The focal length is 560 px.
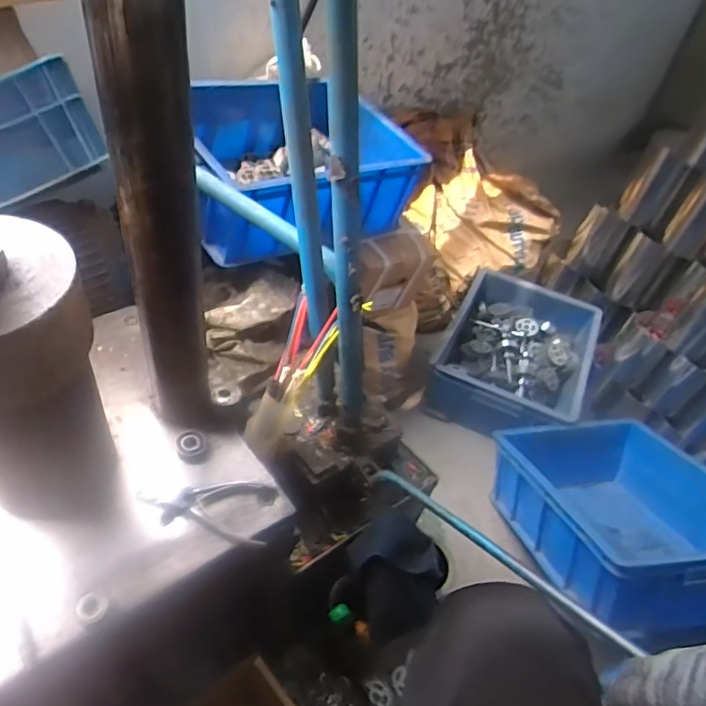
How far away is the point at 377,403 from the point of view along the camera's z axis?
78.9cm

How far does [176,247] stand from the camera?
0.472 metres

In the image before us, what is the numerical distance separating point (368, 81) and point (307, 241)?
857mm

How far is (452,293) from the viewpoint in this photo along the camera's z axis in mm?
1432

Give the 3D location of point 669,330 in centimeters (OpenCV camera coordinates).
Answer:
(58.8, -3.6, 113.8)

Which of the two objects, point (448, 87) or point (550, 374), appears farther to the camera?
point (448, 87)

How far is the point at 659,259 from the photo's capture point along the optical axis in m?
1.234

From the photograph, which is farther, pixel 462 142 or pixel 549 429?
pixel 462 142

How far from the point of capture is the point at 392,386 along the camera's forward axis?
1.181 metres

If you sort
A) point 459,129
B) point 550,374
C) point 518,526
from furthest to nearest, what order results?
point 459,129, point 550,374, point 518,526

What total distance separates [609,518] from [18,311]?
1.046 metres

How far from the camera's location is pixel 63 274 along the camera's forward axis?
1.295ft

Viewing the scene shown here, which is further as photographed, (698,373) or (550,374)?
(550,374)

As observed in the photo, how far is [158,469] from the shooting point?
1.888 ft

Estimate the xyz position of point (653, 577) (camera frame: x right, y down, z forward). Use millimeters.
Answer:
(394, 299, 761)

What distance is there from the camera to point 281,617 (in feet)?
2.624

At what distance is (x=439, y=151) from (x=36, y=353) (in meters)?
1.227

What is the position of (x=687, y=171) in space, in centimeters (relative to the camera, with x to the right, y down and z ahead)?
(59.9, -32.1, 113.7)

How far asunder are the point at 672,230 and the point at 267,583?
3.314ft

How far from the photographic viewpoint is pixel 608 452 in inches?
43.27

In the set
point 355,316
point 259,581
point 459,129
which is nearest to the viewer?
point 355,316

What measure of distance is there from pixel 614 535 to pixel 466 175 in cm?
84.8

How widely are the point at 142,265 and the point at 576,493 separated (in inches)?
37.50
